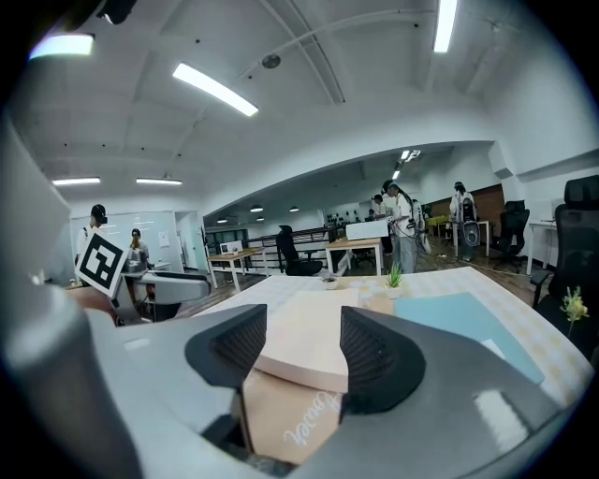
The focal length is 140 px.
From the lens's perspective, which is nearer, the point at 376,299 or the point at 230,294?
the point at 376,299

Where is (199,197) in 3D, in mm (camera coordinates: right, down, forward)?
(-3716, -1447, 4402)

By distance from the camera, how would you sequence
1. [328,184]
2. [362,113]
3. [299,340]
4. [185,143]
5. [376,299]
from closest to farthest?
1. [299,340]
2. [376,299]
3. [362,113]
4. [185,143]
5. [328,184]

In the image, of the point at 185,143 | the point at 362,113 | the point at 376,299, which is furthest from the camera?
the point at 185,143

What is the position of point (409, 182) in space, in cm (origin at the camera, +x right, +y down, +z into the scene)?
(439.0, -222.5, 471.5)

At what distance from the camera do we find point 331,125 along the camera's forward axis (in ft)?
7.067

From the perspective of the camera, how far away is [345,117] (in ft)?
6.602

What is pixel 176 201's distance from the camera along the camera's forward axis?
144.65 inches

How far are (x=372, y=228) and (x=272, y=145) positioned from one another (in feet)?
8.752

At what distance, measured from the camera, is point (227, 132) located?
2586 millimetres

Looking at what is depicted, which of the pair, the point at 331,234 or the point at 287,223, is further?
the point at 287,223

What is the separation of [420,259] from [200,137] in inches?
225.33

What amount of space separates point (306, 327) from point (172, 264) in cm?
513.3

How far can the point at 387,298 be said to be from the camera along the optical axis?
1.462 ft

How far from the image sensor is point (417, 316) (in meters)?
0.246

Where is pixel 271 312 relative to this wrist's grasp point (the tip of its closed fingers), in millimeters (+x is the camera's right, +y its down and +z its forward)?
(-109, 237, 399)

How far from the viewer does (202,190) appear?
14.295ft

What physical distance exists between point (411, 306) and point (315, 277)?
0.573 m

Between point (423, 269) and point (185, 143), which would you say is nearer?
point (423, 269)

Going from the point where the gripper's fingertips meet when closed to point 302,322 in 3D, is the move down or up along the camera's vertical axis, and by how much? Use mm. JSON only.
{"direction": "down", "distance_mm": 162}

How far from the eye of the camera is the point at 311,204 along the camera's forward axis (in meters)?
5.628

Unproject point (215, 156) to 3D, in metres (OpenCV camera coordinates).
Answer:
(-2.465, -2.321, 3.360)

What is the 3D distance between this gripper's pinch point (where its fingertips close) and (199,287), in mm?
147

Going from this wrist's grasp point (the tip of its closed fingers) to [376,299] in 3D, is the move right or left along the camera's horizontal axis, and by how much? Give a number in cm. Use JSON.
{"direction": "right", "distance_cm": 28.4}

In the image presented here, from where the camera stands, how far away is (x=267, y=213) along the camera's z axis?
562.8 centimetres

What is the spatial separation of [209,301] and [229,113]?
366.2cm

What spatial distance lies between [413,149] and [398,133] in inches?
14.04
